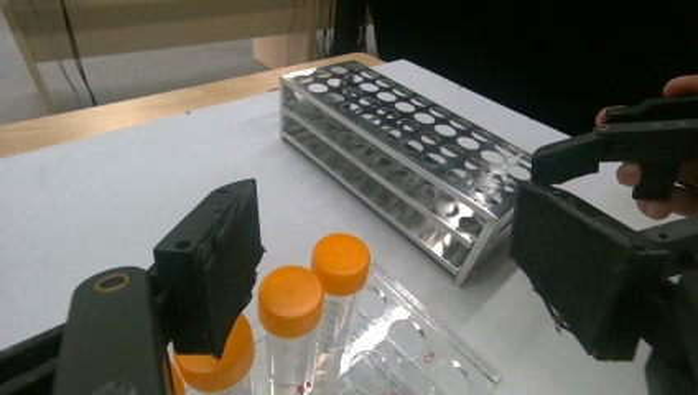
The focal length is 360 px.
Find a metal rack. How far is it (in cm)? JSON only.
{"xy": [430, 168], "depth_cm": 26.0}
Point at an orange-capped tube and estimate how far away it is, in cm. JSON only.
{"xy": [288, 302], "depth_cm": 10.9}
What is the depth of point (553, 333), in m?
0.25
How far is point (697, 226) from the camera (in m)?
0.14
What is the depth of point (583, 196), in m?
0.39
